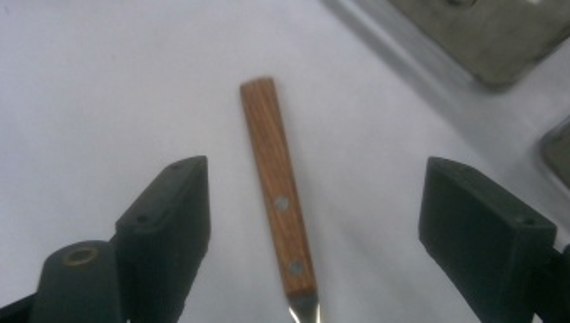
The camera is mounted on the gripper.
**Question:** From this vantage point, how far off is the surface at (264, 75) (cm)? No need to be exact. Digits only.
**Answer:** 18

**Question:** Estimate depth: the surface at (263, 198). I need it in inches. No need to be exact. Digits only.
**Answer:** 7

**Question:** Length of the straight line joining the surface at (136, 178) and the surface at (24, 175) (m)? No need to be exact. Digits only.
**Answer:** 0.06

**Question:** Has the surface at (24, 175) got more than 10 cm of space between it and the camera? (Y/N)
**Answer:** Y.

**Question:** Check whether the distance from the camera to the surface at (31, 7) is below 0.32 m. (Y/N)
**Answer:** Y.

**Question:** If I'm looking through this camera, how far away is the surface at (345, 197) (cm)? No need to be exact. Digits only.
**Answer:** 17

